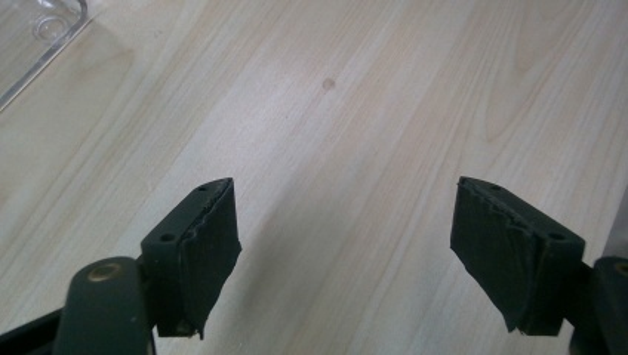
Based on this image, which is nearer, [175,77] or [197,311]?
[197,311]

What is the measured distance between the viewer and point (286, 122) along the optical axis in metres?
0.150

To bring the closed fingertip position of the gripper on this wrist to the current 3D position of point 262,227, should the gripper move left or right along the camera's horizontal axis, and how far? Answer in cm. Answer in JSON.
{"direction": "left", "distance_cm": 3.2}

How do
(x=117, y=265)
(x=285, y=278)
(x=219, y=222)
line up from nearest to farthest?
(x=117, y=265) < (x=219, y=222) < (x=285, y=278)

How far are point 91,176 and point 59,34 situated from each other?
7.0 centimetres

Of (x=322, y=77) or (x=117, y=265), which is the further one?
(x=322, y=77)

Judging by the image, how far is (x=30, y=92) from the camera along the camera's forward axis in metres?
0.143

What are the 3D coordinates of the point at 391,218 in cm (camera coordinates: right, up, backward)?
(3.5, -1.8, -14.5)

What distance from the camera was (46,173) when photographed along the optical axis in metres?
0.137

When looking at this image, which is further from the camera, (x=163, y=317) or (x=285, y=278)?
(x=285, y=278)

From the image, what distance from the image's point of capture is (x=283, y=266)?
0.452 feet

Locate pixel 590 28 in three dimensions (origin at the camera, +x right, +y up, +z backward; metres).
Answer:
(0.150, 0.081, -0.174)

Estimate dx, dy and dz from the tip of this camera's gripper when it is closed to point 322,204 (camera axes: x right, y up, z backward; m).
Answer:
(-0.006, -0.005, -0.030)

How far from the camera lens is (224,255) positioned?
88 mm

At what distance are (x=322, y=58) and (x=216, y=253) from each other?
0.112 metres

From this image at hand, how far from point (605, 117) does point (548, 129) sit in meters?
0.032

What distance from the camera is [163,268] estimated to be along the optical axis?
6.3cm

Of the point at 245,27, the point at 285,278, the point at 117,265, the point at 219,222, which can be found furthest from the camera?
the point at 245,27

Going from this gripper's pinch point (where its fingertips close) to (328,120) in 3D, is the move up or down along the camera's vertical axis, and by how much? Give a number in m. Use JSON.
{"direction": "up", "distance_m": 0.034}

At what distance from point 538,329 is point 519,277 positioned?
0.011 meters

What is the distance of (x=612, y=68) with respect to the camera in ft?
0.557

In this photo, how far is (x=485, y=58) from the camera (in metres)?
0.165

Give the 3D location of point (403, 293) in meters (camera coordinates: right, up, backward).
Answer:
(0.039, -0.050, -0.139)

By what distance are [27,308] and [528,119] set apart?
0.238 meters

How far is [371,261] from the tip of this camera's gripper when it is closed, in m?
0.042

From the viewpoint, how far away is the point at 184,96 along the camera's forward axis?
14.8 centimetres

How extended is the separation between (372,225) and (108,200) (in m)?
0.115
